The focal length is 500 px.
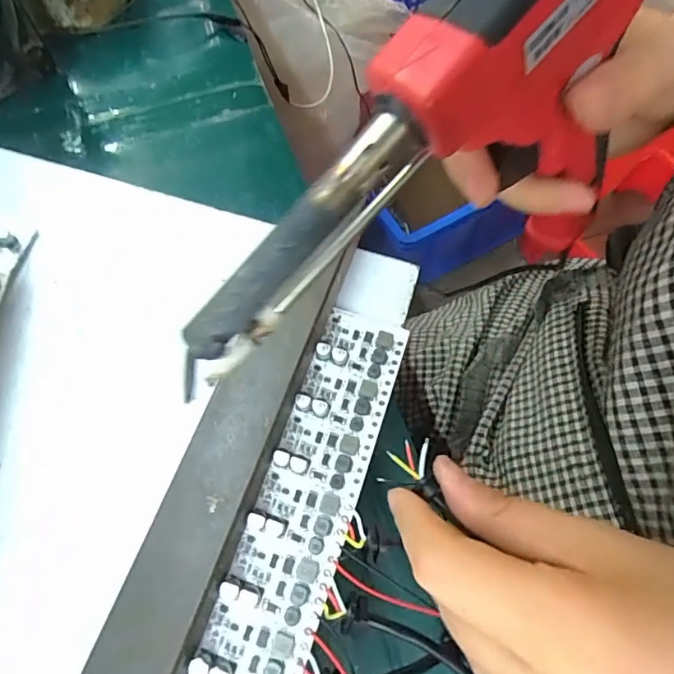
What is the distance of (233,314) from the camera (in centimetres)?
13.9

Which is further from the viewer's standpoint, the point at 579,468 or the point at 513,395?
the point at 513,395

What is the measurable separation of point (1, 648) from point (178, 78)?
1.050ft

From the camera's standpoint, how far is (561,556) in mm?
152

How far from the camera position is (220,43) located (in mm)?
340

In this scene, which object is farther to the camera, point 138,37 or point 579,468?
point 138,37

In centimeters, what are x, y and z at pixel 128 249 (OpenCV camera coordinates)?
(-10.4, -4.4, 24.7)

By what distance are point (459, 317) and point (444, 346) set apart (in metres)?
0.049

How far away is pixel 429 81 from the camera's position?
0.405 feet

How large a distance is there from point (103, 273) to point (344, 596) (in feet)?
0.588

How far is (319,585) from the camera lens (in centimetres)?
18.7

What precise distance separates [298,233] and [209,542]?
114mm

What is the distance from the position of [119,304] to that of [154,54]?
20.1 centimetres

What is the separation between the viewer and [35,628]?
0.186m

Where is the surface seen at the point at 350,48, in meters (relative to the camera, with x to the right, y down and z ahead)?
(0.019, -0.409, 0.688)

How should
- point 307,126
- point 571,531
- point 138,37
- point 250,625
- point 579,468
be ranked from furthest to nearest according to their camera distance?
1. point 307,126
2. point 138,37
3. point 579,468
4. point 250,625
5. point 571,531

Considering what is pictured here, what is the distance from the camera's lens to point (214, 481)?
0.187 meters

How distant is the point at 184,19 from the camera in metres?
0.338

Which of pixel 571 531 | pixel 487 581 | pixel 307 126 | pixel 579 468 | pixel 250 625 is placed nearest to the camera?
pixel 487 581

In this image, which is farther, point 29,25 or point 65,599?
point 29,25

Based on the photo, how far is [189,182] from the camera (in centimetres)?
29.6

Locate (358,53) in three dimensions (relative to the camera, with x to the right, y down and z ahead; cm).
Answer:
(3.1, -40.7, 69.6)

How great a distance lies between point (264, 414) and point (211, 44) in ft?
0.917
